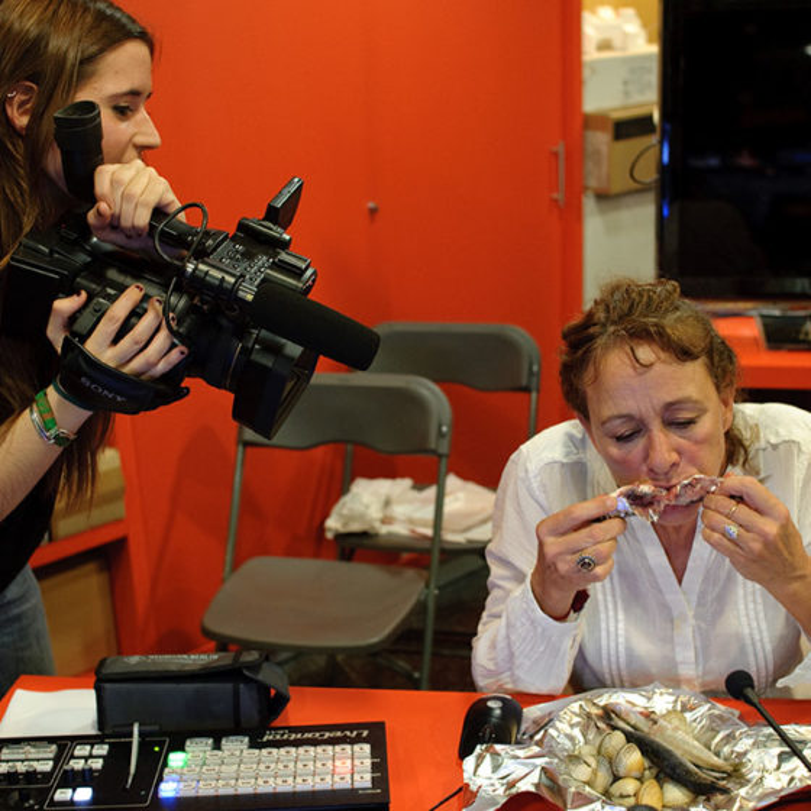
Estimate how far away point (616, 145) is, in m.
3.775
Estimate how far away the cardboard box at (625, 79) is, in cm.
383.0
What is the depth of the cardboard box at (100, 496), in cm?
257.0
